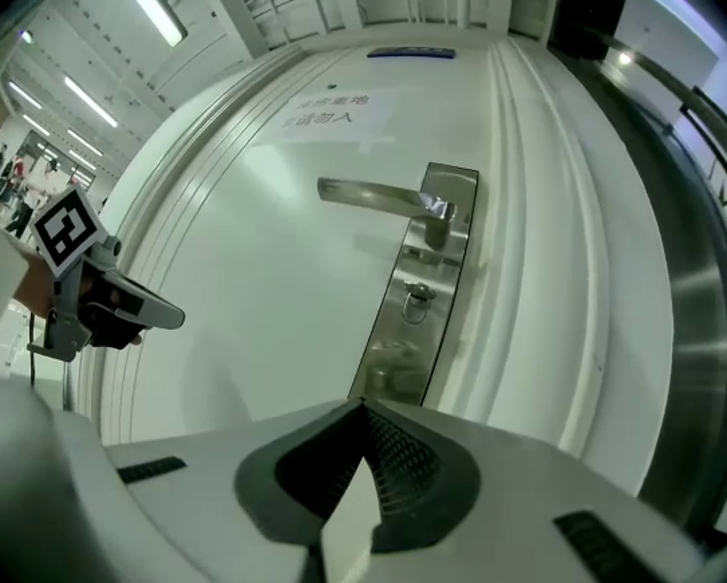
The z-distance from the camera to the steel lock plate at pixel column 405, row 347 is 0.187 metres.
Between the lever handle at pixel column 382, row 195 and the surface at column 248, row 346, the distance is 0.231 metres.
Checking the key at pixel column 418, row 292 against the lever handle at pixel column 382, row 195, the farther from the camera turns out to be the key.
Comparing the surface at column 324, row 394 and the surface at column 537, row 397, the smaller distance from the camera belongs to the surface at column 537, row 397.
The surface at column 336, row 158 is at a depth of 0.302 metres.
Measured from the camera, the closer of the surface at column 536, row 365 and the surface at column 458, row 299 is the surface at column 536, row 365.
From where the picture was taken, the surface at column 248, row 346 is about 0.230 metres away.
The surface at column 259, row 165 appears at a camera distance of 0.352 metres.
